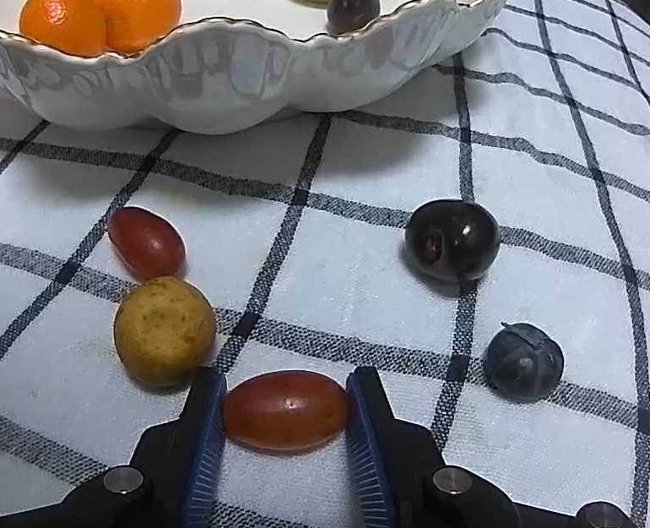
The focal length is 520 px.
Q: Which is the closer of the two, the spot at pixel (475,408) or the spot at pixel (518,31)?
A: The spot at pixel (475,408)
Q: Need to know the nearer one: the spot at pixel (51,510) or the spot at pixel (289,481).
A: The spot at pixel (51,510)
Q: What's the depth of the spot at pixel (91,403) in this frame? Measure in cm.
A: 12.2 cm
